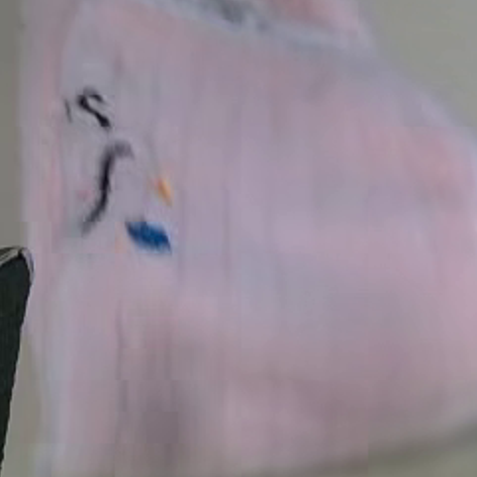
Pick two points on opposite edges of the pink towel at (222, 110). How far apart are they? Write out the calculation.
Physical size ≈ 12.7 cm
Endpoints: (24, 118), (434, 103)
Size in pixels = √((434 - 24)² + (118 - 103)²) = 410 px
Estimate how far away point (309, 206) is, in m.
0.217
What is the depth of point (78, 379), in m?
0.187
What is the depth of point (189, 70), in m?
0.235
